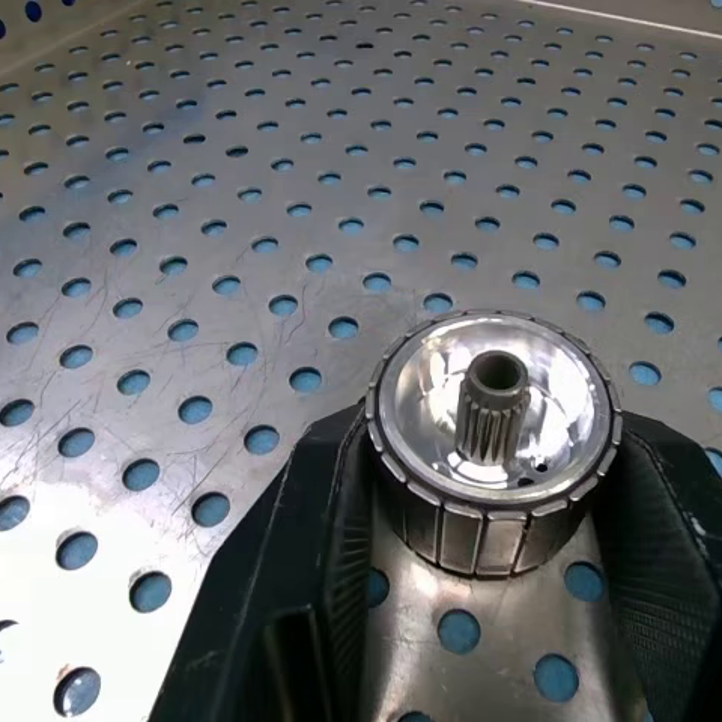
Query: How far do you reckon the metal roller at [495, 414] is from the steel tray at [161, 226]? (Unit: inches) Leave out the unit.
Result: 4.2
Query: Could you tell me the width of the metal roller at [495, 414]? (Unit: inches) Leave out the unit.
Result: 1.4
Query: the depth at the metal roller at [495, 414]? (Unit: inches) Leave out the unit.
Result: 3.2
Query: Tell me the distance from the viewpoint to the steel tray at [161, 226]. (Unit: inches) Leave out the unit.
Result: 5.8
